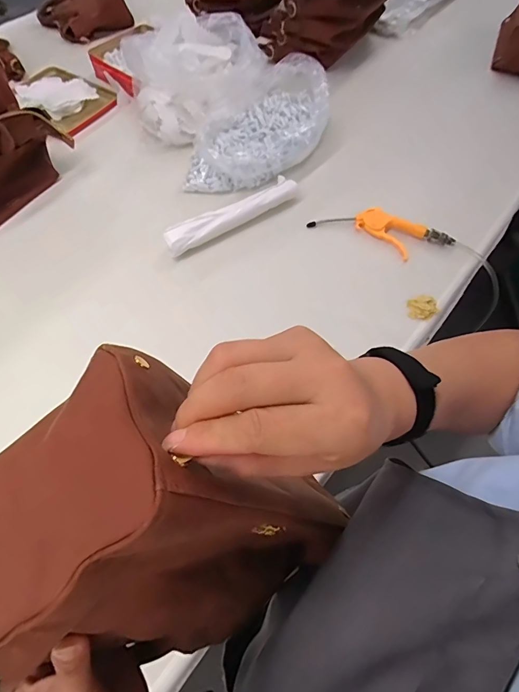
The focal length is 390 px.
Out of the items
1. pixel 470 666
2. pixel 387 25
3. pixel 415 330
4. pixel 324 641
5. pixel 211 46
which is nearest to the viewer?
pixel 470 666

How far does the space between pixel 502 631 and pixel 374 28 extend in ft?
4.75

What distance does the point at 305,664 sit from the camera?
211mm

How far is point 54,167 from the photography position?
87.7 centimetres

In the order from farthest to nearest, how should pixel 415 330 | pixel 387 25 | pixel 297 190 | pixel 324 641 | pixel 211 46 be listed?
pixel 387 25 > pixel 211 46 > pixel 297 190 > pixel 415 330 > pixel 324 641

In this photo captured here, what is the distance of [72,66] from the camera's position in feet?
3.54

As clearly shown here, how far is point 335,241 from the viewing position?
2.618 feet

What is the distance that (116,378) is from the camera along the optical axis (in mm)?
197

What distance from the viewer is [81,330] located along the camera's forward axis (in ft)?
2.47

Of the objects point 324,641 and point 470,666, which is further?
point 324,641

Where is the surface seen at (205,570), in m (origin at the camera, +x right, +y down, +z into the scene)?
(-0.034, 0.145, 0.248)

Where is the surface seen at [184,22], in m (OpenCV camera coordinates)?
(-0.169, -0.737, 0.911)

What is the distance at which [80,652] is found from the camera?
23.3 cm

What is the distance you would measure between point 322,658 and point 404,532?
84 mm

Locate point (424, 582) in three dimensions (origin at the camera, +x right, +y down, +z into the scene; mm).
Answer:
(91, 131, 210)

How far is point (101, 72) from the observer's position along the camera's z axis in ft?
3.41

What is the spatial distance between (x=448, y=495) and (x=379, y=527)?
0.169 ft

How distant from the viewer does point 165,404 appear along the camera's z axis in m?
0.22

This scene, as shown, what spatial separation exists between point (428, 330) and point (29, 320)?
754mm

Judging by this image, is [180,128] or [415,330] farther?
[180,128]

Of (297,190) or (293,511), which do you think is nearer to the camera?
(293,511)

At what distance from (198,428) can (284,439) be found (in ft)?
0.13

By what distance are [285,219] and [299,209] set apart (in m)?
0.04
